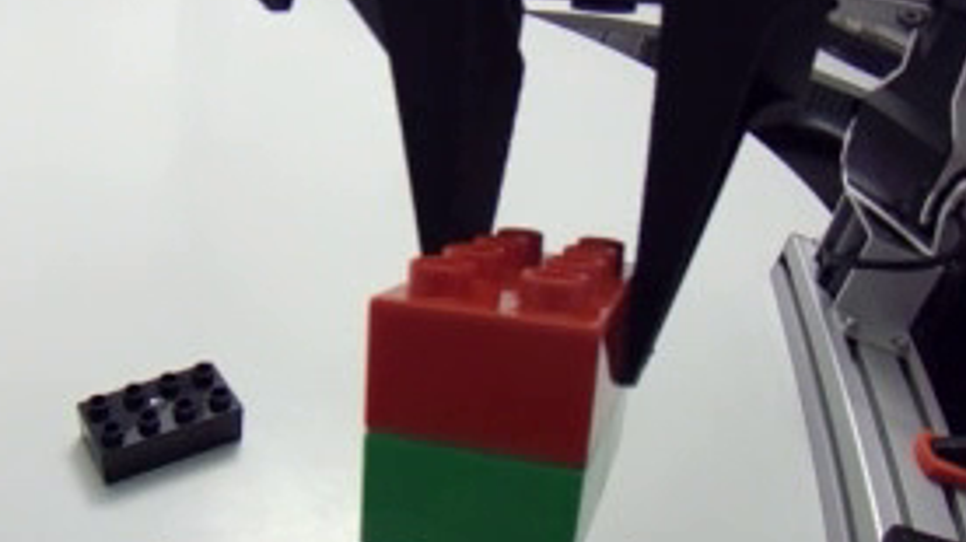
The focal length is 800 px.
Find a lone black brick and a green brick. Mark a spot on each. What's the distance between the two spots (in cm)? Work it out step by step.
Lone black brick: pixel (166, 424), depth ≈ 30.9 cm
Green brick: pixel (470, 498), depth ≈ 10.7 cm
Offset in the image plane ≈ 10.0 cm
Depth offset = 30.9 - 10.7 = 20.2 cm
Straight-line distance = sqrt(offset in the image plane^2 + depth offset^2) = sqrt(10.0^2 + 20.2^2) = 22.5 cm
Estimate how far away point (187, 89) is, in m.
0.588
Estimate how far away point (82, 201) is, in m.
0.451
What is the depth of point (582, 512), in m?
0.105
